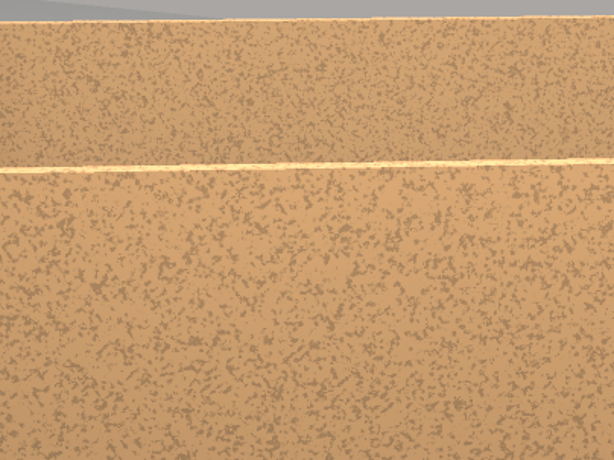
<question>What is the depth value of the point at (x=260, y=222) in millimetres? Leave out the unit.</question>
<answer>510</answer>
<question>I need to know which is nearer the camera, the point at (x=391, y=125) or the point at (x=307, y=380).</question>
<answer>point at (x=307, y=380)</answer>
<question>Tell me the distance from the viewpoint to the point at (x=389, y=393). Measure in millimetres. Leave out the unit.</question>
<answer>531</answer>
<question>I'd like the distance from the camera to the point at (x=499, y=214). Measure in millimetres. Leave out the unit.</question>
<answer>514</answer>
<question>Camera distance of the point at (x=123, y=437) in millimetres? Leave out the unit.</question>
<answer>530</answer>
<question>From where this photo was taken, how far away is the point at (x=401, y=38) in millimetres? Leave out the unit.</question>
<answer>791</answer>
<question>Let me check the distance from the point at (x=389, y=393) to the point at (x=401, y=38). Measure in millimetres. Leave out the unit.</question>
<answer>304</answer>
